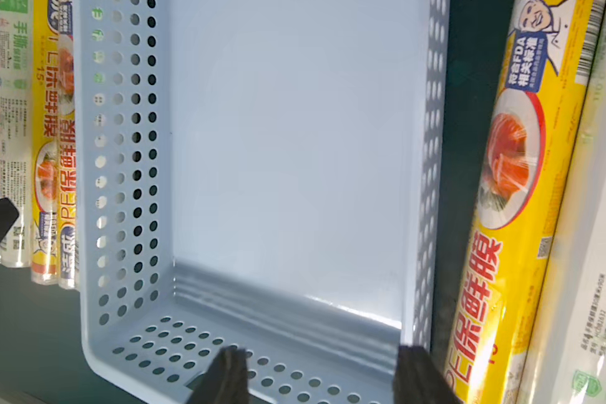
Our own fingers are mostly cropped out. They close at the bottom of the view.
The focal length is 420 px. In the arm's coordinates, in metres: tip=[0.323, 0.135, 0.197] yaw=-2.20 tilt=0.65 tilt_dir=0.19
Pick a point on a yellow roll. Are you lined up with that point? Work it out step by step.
Yellow roll: at (522, 173)
Spot straight below the gripper: (462, 220)
Offset right in the picture ≈ 0.033 m
Offset up in the picture ≈ 0.033 m
Picture right, in the arm's axes = (cos(yaw), sin(yaw)) = (cos(-2.20), sin(-2.20)) = (-0.589, -0.808)
Picture up, in the arm's axes = (-sin(yaw), cos(yaw)) = (0.808, -0.589)
Move = offset right × picture right + offset up × picture up = 0.033 × (-0.589, -0.808) + 0.033 × (0.808, -0.589) = (0.007, -0.046) m
Goal = tip + move = (0.323, 0.135) + (0.007, -0.046) = (0.330, 0.089) m
Distance to move = √(0.007² + (-0.046)²) = 0.047 m
Lined up (within 0.02 m)? 0.047 ≥ 0.02, so no
